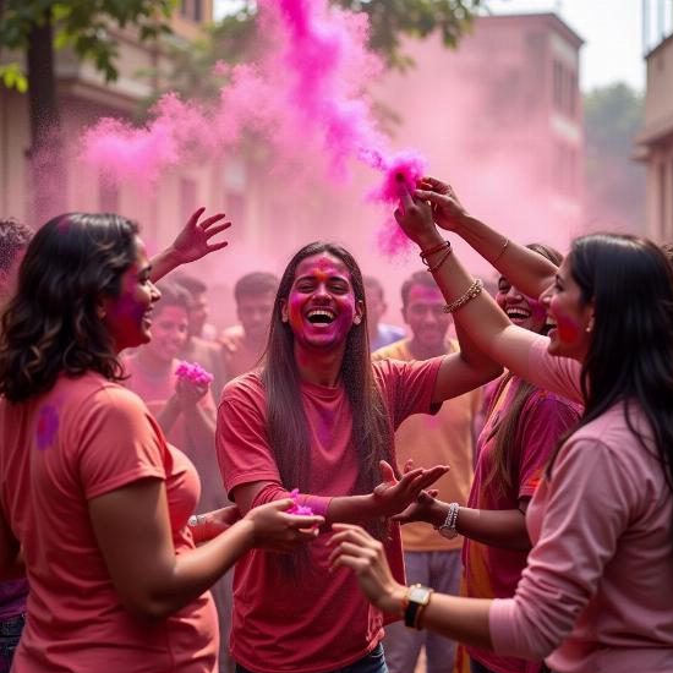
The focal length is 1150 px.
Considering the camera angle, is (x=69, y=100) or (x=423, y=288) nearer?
(x=423, y=288)

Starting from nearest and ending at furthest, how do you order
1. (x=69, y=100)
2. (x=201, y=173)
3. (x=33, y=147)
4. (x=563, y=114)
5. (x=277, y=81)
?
(x=277, y=81)
(x=33, y=147)
(x=69, y=100)
(x=201, y=173)
(x=563, y=114)

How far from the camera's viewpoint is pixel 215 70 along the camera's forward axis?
5.46 m

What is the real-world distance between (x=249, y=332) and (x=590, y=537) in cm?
537

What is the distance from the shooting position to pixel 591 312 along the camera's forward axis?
2.92 meters

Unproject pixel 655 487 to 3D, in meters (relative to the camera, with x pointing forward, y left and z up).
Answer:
(2.72, -0.76, -0.36)

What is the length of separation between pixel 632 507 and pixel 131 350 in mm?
5612

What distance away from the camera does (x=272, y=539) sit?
3.13 meters

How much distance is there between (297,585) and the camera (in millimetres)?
3711

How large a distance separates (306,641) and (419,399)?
0.98 m

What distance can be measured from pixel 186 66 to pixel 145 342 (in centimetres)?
1546

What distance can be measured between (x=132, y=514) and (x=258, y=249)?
23637mm

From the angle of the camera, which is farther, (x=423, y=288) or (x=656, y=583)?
(x=423, y=288)

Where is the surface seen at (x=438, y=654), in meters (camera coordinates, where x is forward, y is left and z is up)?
(6.09, -0.54, -1.68)

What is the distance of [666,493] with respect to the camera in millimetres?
2753

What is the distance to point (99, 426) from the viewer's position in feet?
9.11

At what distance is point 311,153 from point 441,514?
2.63 meters

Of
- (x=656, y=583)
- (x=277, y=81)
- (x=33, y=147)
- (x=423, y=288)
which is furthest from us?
(x=33, y=147)

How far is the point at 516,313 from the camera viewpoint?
171 inches

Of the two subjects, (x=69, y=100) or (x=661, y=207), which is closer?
(x=69, y=100)

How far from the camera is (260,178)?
2513 centimetres

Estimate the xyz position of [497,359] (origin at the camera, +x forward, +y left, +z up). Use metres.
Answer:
(3.73, -0.52, -0.07)

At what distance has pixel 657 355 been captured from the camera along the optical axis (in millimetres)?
2822
